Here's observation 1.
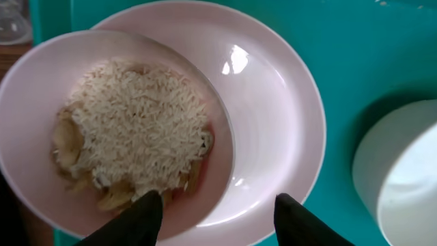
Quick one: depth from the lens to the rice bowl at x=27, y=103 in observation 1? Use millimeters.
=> around 113 mm
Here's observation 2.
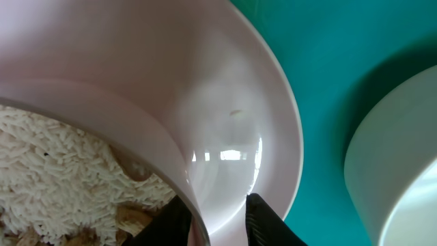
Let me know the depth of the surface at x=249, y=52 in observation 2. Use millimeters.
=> around 90 mm
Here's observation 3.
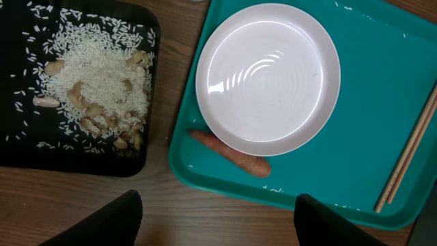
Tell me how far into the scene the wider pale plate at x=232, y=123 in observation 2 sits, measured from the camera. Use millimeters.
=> around 103 mm
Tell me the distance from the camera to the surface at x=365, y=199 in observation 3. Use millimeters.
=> around 354 mm
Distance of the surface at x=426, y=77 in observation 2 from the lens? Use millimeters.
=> around 93 mm
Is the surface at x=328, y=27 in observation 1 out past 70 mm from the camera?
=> yes
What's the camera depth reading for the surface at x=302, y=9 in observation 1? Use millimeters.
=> around 143 mm
